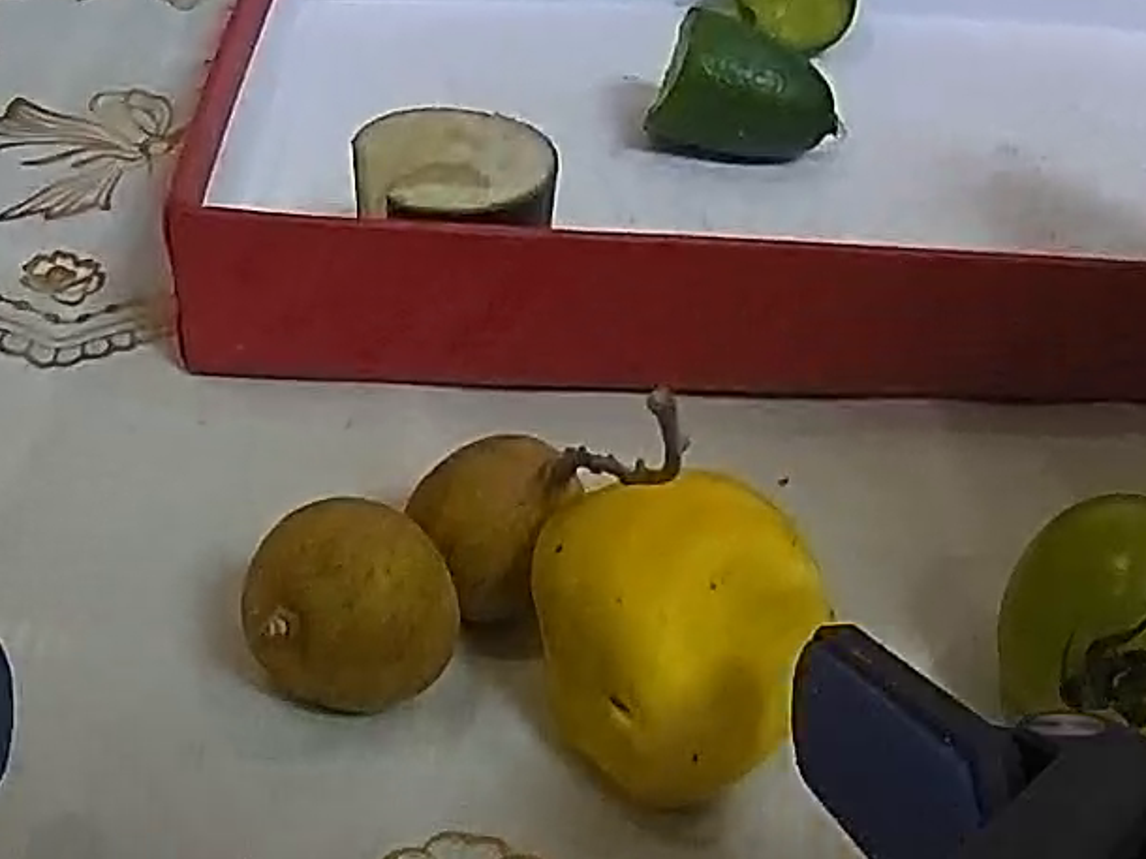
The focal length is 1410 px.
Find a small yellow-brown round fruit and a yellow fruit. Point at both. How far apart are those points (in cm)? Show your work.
Small yellow-brown round fruit: at (348, 606), depth ≈ 17.2 cm
Yellow fruit: at (673, 589), depth ≈ 16.8 cm
Difference in the image plane ≈ 4.0 cm
Depth difference = 17.2 - 16.8 = 0.4 cm
Straight-line distance = sqrt(difference in the image plane^2 + depth difference^2) = sqrt(4.0^2 + 0.4^2) = 4.0 cm
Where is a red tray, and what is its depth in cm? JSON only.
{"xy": [1090, 190], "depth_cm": 31.1}
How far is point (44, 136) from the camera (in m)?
0.329
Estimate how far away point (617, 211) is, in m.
0.294
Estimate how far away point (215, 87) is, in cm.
27.5
